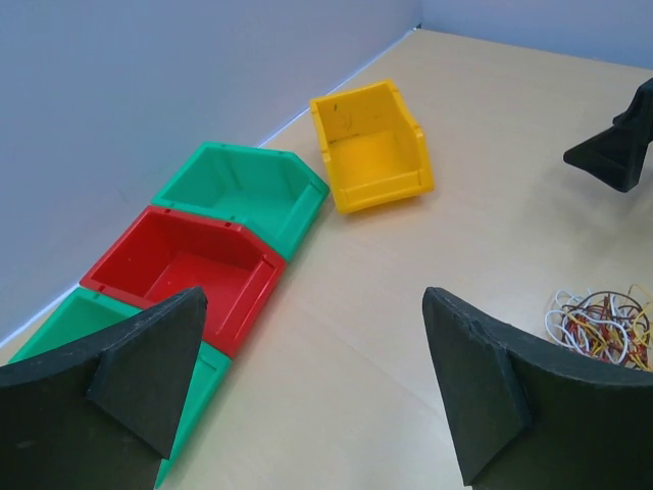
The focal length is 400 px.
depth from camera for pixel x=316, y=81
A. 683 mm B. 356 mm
A. 683 mm
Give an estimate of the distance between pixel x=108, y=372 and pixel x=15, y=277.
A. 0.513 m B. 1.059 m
A. 0.513 m
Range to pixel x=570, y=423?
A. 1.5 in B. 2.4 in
B. 2.4 in
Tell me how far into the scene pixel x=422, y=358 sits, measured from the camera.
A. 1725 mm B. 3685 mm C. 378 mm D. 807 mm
C. 378 mm
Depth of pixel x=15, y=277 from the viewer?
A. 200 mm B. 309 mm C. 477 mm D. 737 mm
C. 477 mm
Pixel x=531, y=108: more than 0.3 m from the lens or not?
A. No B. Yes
B. Yes
